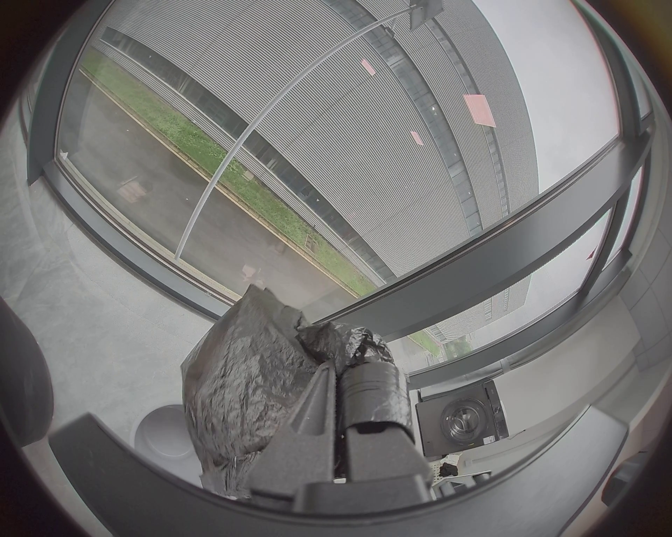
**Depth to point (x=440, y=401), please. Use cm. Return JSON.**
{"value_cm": 144.6}

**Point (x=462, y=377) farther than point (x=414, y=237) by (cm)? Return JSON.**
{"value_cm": 100.8}

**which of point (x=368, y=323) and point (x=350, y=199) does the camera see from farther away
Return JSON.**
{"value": "point (x=368, y=323)"}

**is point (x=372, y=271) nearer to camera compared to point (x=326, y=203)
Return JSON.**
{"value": false}

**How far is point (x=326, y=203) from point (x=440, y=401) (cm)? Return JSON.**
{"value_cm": 213.0}

